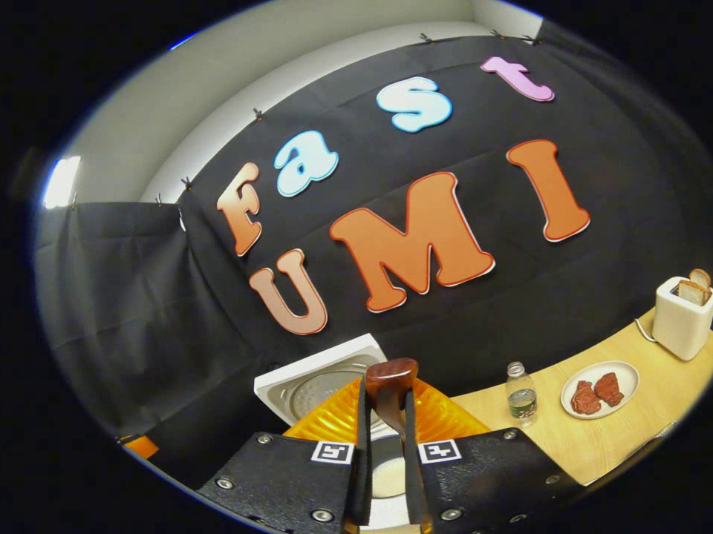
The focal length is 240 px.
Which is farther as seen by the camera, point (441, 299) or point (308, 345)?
point (308, 345)

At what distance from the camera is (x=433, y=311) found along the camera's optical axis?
1.971 ft

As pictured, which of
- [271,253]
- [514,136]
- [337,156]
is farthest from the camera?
[271,253]

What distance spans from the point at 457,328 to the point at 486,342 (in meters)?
0.101

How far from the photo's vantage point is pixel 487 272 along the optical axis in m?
0.530

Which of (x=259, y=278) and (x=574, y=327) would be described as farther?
(x=259, y=278)

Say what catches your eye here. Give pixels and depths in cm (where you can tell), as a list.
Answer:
- open lid (322, 381): 33.7 cm
- white toaster (683, 316)
- small water bottle (521, 405)
- white plate (617, 370)

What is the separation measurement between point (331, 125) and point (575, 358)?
1096 millimetres

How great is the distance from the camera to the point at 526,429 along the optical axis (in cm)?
29.3

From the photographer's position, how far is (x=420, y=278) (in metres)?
0.598

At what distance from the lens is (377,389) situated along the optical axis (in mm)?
102

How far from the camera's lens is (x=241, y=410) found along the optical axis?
0.682 m

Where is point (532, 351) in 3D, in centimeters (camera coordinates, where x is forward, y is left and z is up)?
(50.1, -49.8, -27.9)

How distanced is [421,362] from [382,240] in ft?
1.380

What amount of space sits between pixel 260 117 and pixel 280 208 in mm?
510

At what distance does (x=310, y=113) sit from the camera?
25.75 inches

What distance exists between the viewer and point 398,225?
598 mm

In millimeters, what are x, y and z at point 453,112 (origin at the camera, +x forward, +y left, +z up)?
(487, -252, 495)
